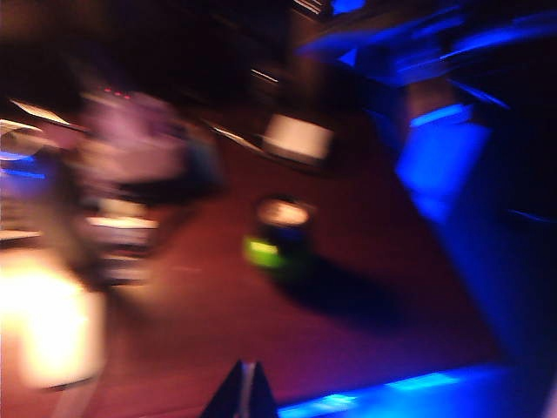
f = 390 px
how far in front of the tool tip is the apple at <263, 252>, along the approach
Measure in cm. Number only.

33.7

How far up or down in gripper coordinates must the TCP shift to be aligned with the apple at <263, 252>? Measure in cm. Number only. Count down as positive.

20.4

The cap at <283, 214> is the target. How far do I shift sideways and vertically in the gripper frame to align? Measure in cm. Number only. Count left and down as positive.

-0.3, 15.2

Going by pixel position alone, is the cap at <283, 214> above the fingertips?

yes

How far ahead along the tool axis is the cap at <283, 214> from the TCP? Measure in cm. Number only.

34.2

